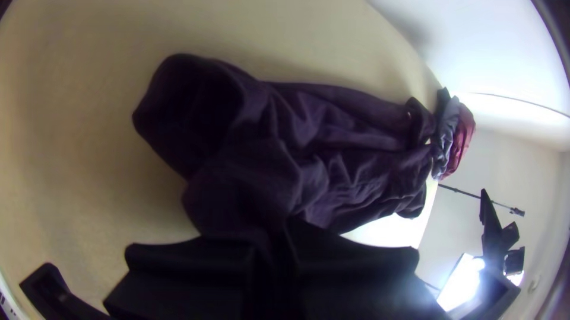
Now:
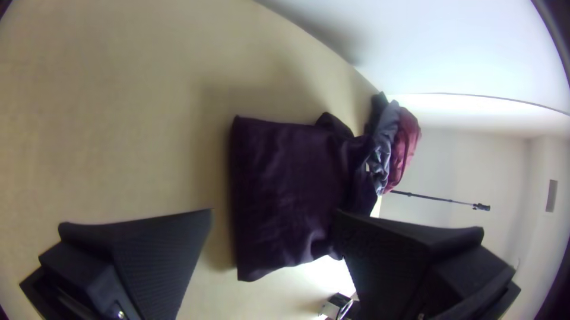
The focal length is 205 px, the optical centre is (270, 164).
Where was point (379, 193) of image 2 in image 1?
[437, 179]
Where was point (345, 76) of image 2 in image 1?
[420, 72]
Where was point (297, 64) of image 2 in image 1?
[394, 57]
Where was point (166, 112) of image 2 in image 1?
[322, 78]
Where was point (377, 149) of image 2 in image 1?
[442, 137]
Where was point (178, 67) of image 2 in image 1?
[328, 44]
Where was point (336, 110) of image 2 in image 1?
[416, 99]
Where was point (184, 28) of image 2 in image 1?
[327, 15]
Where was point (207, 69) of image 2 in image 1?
[345, 50]
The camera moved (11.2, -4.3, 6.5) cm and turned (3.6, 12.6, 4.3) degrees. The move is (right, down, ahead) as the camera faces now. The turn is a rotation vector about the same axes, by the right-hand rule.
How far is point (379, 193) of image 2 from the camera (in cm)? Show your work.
Match in image 1: (437, 179)
Lens distortion: too large to triangulate
Depth ~ 58.1 cm
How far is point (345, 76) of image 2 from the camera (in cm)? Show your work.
Match in image 1: (420, 72)
Lens distortion: too large to triangulate
Depth ~ 41.5 cm
